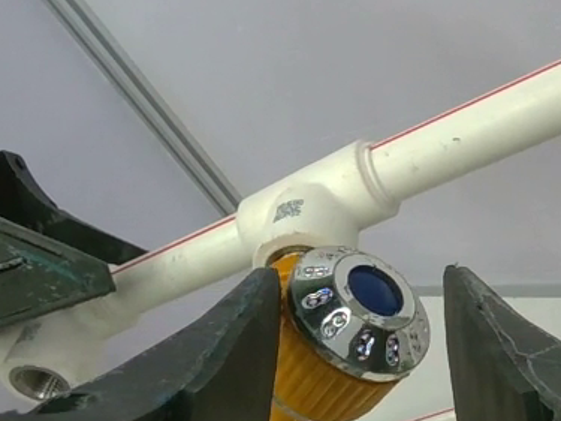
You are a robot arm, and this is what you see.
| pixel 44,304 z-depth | 27 cm. |
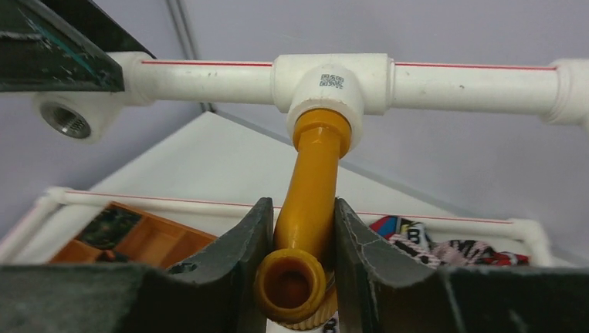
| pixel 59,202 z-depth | 67 cm. |
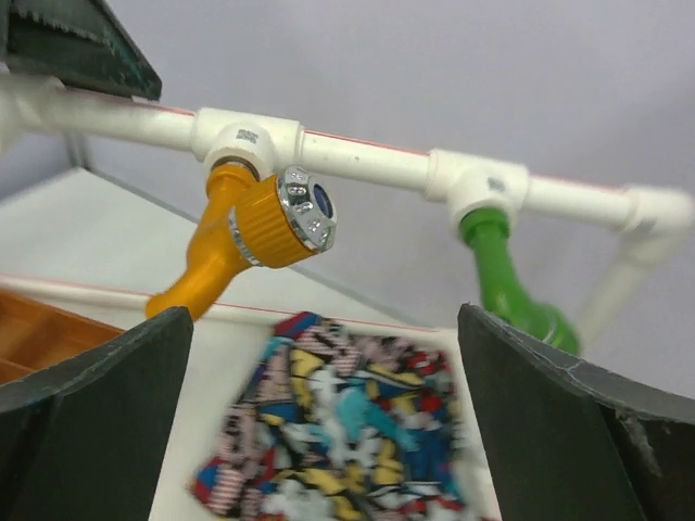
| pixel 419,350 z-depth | 68 cm. |
